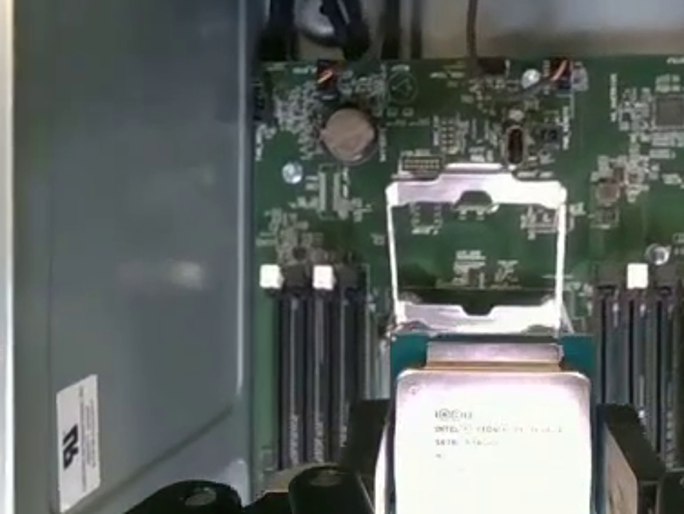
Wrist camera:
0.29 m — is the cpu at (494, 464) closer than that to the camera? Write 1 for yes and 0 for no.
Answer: 1
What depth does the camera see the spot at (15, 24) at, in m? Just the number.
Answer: 0.146
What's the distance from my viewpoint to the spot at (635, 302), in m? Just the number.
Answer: 0.257
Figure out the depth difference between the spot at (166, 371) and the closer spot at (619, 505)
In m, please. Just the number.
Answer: 0.104
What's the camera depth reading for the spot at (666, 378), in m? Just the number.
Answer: 0.257
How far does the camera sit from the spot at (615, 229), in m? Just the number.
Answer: 0.262
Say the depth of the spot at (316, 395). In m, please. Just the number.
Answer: 0.290
